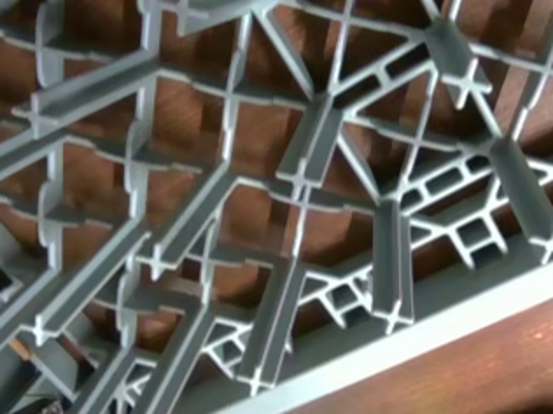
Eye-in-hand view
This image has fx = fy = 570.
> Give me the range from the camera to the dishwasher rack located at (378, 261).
202 millimetres
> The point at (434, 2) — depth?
201 millimetres
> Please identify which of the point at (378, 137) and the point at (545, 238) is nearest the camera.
the point at (545, 238)
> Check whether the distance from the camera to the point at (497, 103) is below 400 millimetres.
yes
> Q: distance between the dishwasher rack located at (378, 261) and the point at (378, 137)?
60 millimetres
